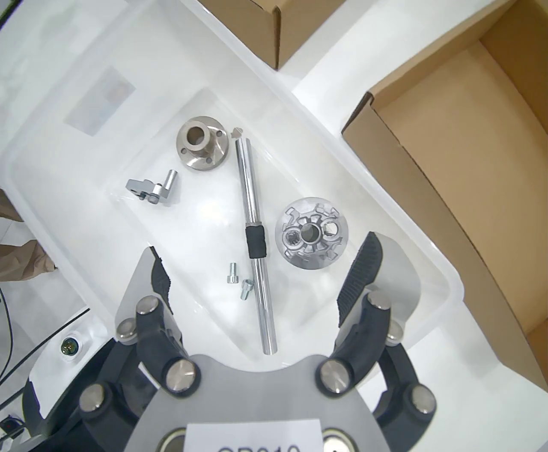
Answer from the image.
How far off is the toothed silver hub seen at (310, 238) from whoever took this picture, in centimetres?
16.5 centimetres.
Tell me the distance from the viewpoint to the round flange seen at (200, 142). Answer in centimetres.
22.0 centimetres.
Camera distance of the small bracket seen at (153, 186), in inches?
8.5 inches.
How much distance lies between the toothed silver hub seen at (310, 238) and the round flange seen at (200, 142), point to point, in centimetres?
15.6 centimetres.
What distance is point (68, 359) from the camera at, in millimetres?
492 millimetres.
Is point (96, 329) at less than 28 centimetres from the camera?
No.
